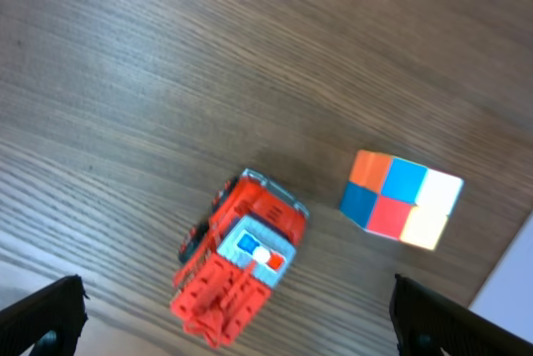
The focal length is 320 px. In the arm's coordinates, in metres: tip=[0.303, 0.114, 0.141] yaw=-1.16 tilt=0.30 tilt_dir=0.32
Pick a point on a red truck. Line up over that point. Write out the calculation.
Red truck: pixel (237, 250)
Spot straight below the gripper: (233, 205)
Gap right in the picture ≈ 0.002 m
Gap up in the picture ≈ -0.020 m
Picture right, in the arm's axes = (cos(yaw), sin(yaw)) = (cos(-1.16), sin(-1.16)) = (0.399, -0.917)
Picture up, in the arm's axes = (-sin(yaw), cos(yaw)) = (0.917, 0.399)
Move = gap right * picture right + gap up * picture up = 0.002 * (0.399, -0.917) + (-0.020) * (0.917, 0.399) = (-0.018, -0.010) m
Target = tip + move = (0.303, 0.114) + (-0.018, -0.010) = (0.285, 0.104) m
Distance to move = sqrt((-0.018)^2 + (-0.010)^2) = 0.021 m
Lined up before moving (within 0.02 m)? 0.021 >= 0.02, so no
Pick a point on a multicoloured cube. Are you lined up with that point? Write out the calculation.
Multicoloured cube: pixel (400, 194)
Spot straight below the gripper: (233, 205)
Gap right in the picture ≈ 0.104 m
Gap up in the picture ≈ 0.007 m
Picture right, in the arm's axes = (cos(yaw), sin(yaw)) = (cos(-1.16), sin(-1.16)) = (0.399, -0.917)
Picture up, in the arm's axes = (-sin(yaw), cos(yaw)) = (0.917, 0.399)
Move = gap right * picture right + gap up * picture up = 0.104 * (0.399, -0.917) + 0.007 * (0.917, 0.399) = (0.048, -0.093) m
Target = tip + move = (0.303, 0.114) + (0.048, -0.093) = (0.351, 0.021) m
Distance to move = sqrt(0.048^2 + (-0.093)^2) = 0.105 m
Lined up (within 0.02 m)? 0.105 >= 0.02, so no
